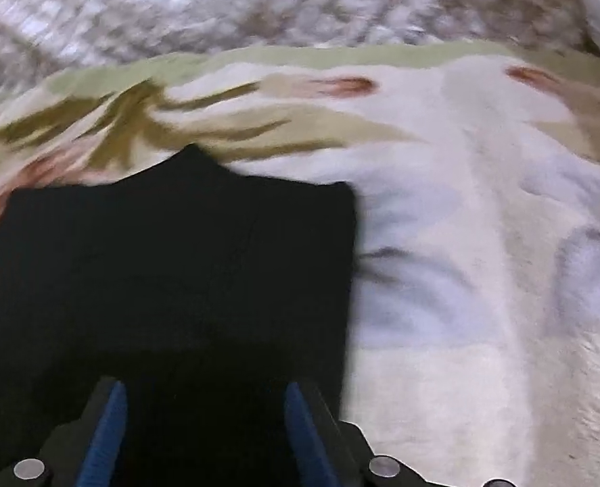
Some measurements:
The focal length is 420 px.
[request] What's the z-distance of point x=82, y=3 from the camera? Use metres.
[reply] 0.411 m
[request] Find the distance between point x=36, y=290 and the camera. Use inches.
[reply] 6.8 in
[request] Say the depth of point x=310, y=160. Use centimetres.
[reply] 25.6 cm
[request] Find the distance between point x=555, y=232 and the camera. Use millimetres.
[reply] 184 mm
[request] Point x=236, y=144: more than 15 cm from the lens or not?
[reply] Yes
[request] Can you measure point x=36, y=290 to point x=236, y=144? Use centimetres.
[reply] 16.8 cm
